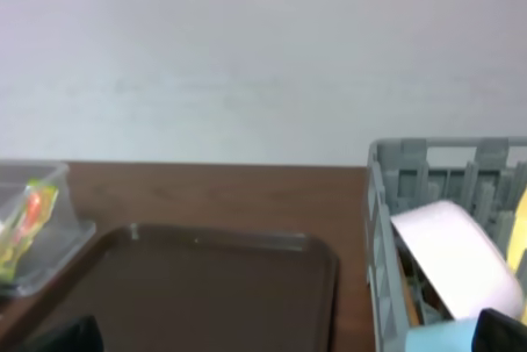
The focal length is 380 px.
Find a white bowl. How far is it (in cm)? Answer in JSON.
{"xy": [457, 256], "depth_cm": 25.1}
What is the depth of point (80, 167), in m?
0.695
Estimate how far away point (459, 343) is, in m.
0.195
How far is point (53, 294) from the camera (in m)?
0.399
